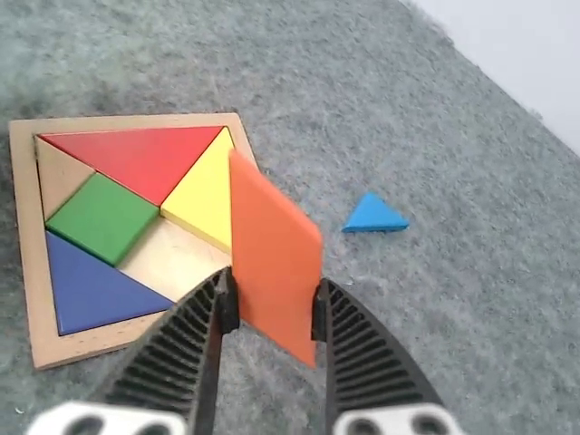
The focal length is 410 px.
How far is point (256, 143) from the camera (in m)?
0.268
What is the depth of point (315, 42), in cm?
34.4
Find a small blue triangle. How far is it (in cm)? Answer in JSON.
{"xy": [373, 215], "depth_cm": 25.5}
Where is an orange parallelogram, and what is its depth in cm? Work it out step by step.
Position in the image: (273, 265)
Endpoints: (232, 259), (322, 257)
Apparent span = √((322 - 232)² + (259 - 257)²) = 90 px
Physical span ≈ 3.0 cm
Depth = focal length · physical span / apparent span = 410 · 3.0 / 90 = 13.7 cm
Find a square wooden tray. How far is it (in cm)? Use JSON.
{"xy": [24, 244], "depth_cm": 18.9}
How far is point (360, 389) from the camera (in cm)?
8.5
